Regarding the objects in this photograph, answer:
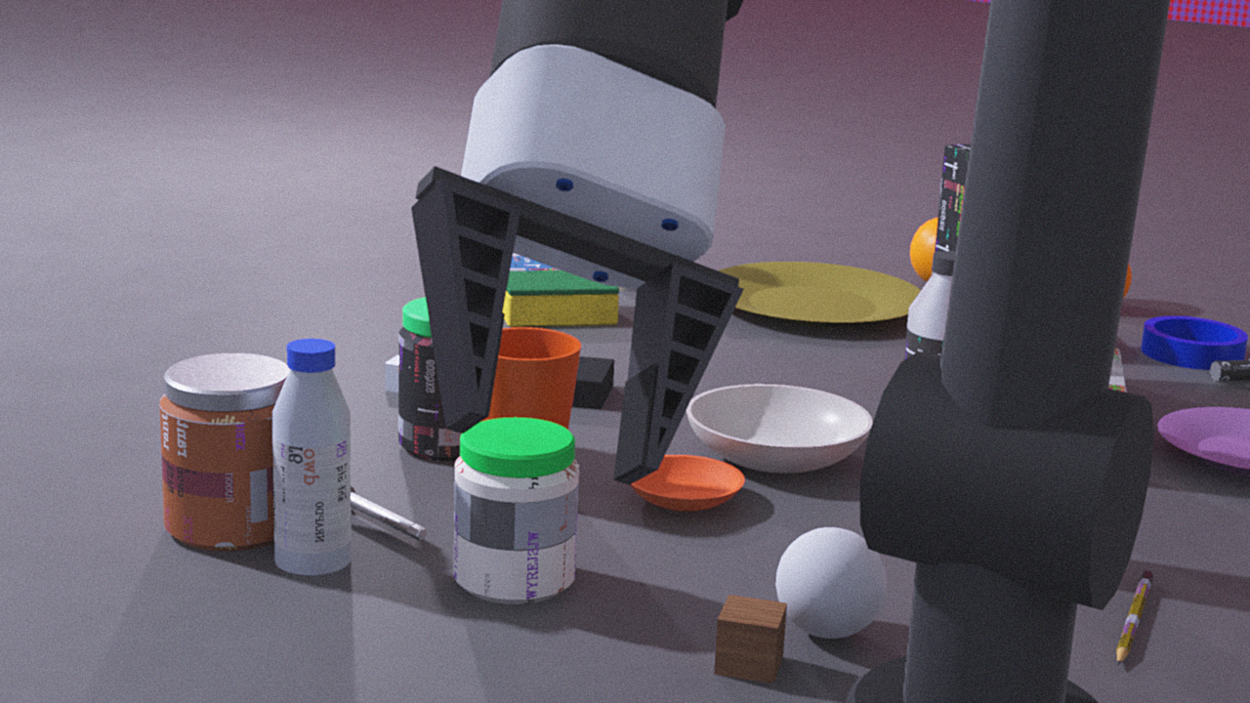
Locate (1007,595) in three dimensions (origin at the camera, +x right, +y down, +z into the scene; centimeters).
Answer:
(18.7, 11.9, 87.9)

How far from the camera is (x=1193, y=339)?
173.0 cm

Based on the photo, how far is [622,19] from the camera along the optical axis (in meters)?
0.513

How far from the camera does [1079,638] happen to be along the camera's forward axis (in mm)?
1110

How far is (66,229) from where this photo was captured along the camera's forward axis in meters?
1.962

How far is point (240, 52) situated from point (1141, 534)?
2.326m

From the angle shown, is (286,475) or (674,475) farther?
(674,475)

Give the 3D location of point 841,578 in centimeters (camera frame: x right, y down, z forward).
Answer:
(12.7, 13.4, 105.9)

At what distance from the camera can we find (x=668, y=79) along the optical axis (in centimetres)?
51.9

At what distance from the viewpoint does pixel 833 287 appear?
6.077ft

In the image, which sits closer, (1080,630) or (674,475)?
(1080,630)

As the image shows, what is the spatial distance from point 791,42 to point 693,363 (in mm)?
3242

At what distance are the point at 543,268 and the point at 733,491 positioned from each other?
0.573 meters

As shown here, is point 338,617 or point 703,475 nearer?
point 338,617

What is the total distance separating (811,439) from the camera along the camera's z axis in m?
1.412

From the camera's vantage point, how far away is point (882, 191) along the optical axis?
2.333 m

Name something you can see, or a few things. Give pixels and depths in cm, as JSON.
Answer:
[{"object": "bottle", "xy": [312, 464], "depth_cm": 112.6}, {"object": "ball", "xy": [831, 583], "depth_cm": 105.9}]

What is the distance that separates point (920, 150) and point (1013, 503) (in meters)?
1.818
